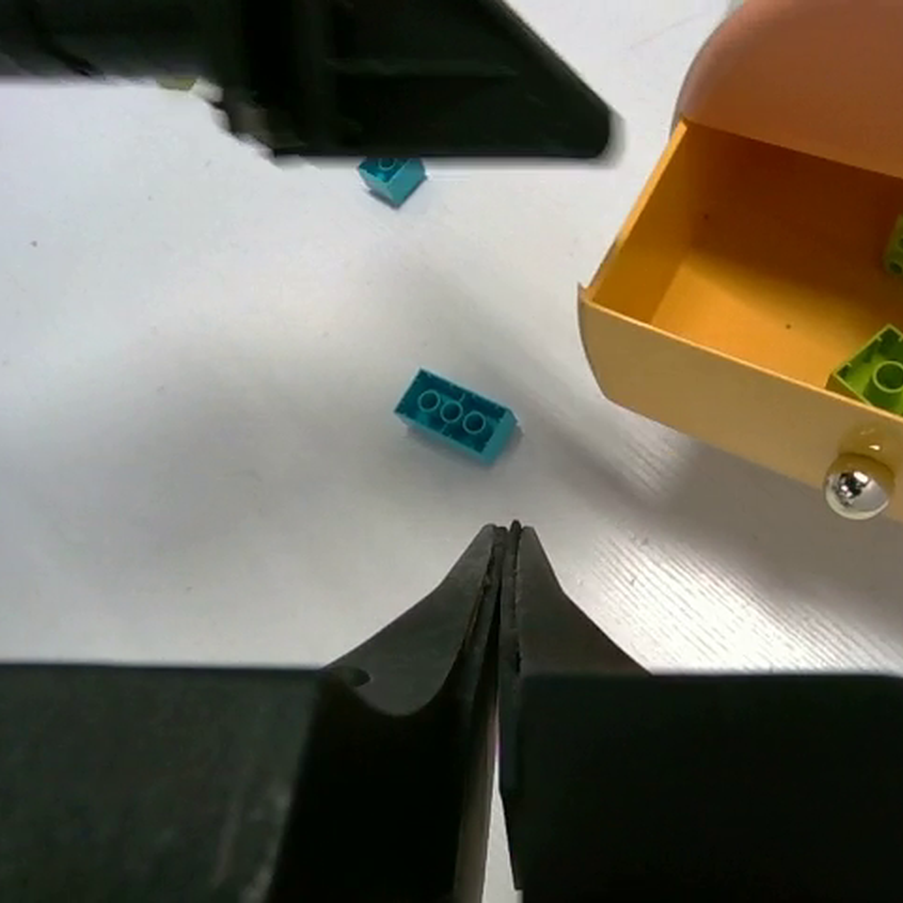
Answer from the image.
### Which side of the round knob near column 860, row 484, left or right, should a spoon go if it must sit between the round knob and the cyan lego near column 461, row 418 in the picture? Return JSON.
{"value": "left"}

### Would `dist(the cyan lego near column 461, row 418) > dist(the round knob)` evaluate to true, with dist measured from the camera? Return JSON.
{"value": "yes"}

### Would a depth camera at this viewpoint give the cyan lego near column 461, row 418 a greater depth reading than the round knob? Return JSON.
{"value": "yes"}

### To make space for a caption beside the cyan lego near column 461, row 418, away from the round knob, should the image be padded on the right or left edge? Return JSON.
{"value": "left"}

